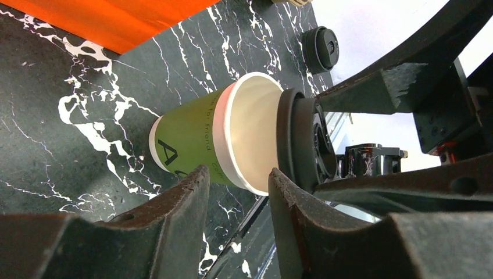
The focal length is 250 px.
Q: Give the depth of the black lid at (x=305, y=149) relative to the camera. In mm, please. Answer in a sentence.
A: It's about 156 millimetres away.
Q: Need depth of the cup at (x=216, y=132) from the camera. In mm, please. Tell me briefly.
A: Depth: 154 millimetres.
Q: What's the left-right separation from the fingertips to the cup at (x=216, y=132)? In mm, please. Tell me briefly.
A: About 13 millimetres left, I think.
